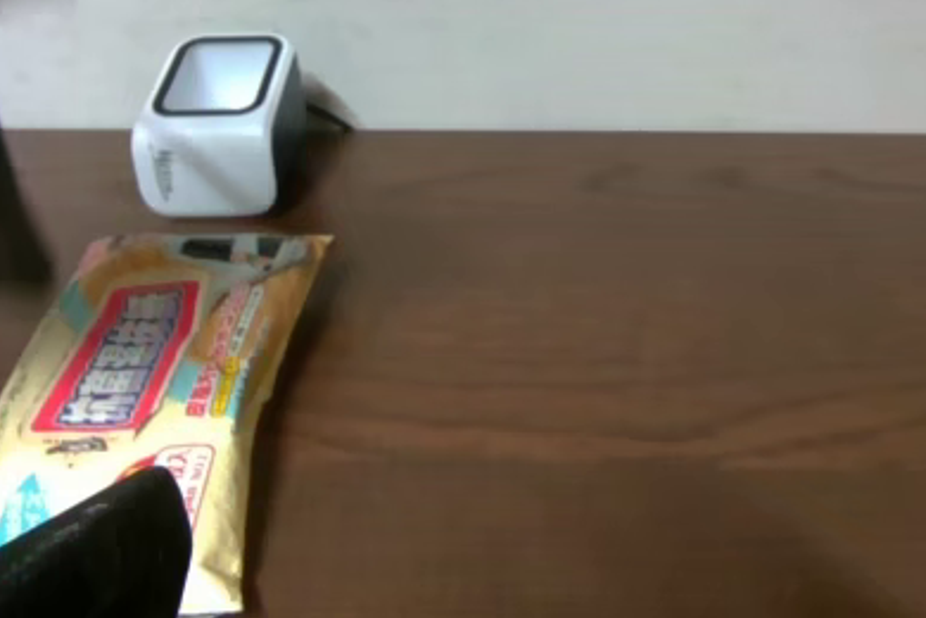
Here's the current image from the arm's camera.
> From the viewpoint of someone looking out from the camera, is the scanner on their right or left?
left
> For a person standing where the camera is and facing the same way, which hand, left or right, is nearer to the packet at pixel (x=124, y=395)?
left
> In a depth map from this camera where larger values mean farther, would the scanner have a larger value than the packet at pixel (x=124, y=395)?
yes
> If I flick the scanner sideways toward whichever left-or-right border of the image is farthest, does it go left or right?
right
